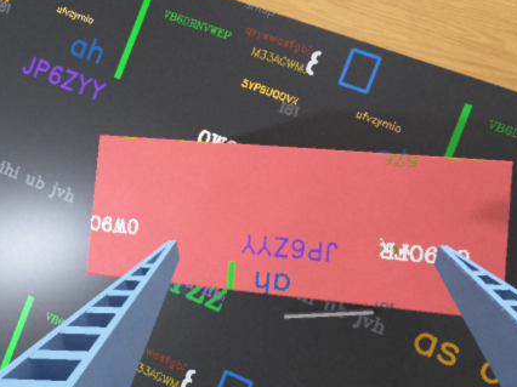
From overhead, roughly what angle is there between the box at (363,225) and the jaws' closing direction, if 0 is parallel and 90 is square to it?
4°
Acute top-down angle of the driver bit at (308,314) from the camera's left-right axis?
4°
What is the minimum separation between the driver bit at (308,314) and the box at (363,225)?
2.4cm
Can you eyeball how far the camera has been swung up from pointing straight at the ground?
8°
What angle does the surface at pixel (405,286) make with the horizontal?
0°
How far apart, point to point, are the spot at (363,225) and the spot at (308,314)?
11.0cm
